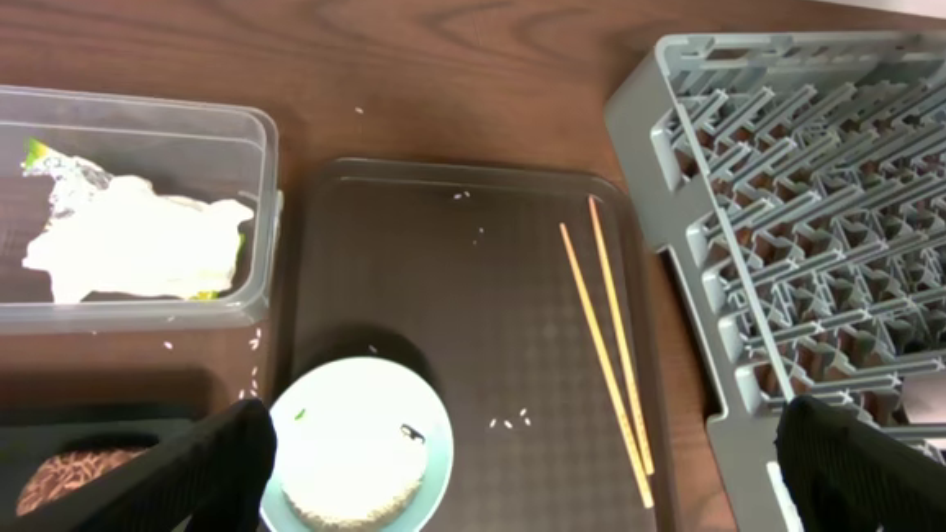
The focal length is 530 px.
[request] Would pushing the wrappers near <133, 238> toward the gripper mean moving it leftward in the camera's view?
[reply] no
[request] To slip past the wrappers near <133, 238> without contact, should the gripper travel along the right or left part of the frame?
[reply] right
